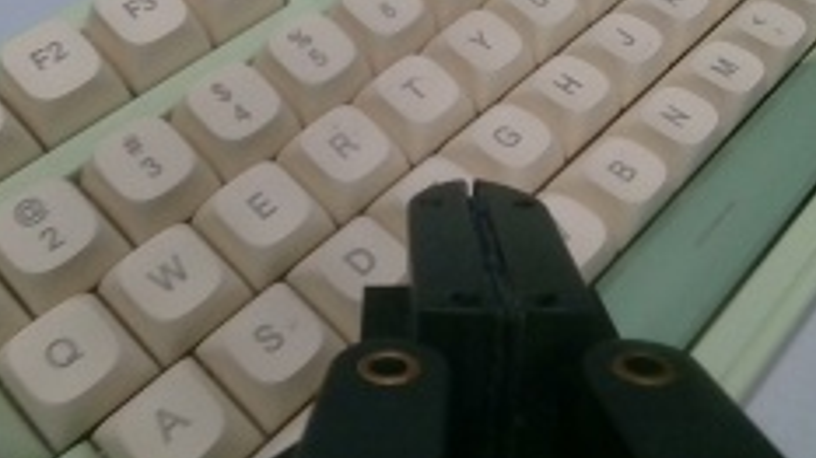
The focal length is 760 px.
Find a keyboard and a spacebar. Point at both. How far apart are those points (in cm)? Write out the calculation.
Keyboard: at (642, 8), depth ≈ 16.3 cm
Spacebar: at (670, 281), depth ≈ 12.7 cm
Offset in the image plane ≈ 5.6 cm
Depth offset = 16.3 - 12.7 = 3.6 cm
Distance = sqrt(offset in the image plane^2 + depth offset^2) = sqrt(5.6^2 + 3.6^2) = 6.7 cm
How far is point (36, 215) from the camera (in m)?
0.119
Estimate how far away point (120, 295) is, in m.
0.117
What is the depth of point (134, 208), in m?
0.123
